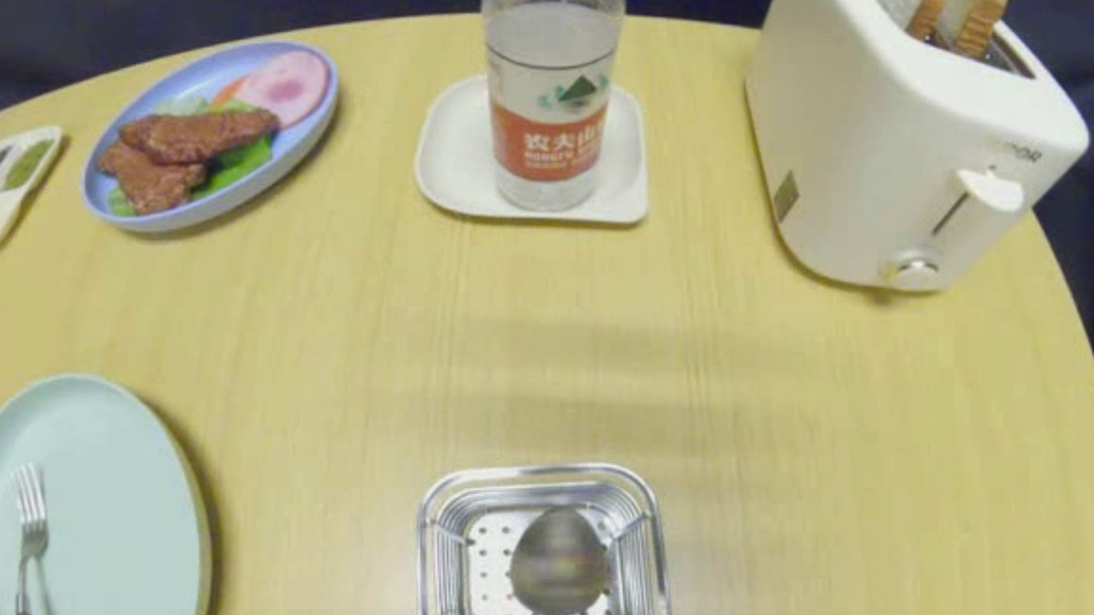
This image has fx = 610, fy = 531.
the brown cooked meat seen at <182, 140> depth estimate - 0.309m
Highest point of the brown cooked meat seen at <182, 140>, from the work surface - 0.045m
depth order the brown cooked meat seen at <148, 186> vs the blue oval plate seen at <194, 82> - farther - the blue oval plate
